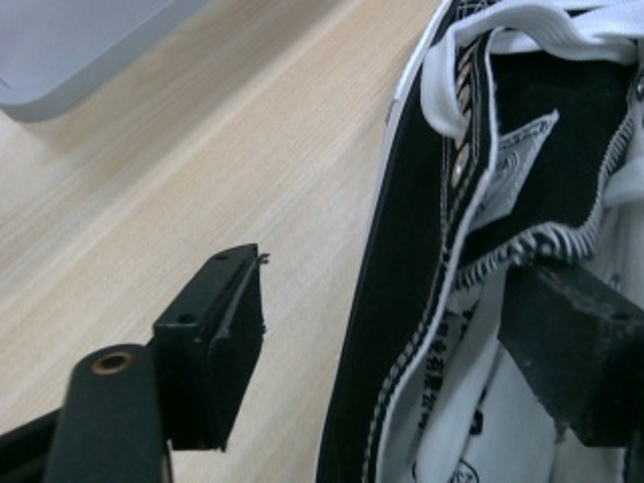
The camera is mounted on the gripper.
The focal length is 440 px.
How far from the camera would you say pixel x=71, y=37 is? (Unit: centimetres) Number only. 22.3
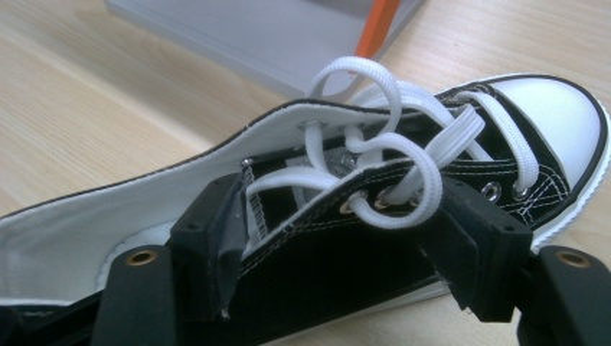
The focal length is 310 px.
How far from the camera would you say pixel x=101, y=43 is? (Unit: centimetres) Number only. 24.3
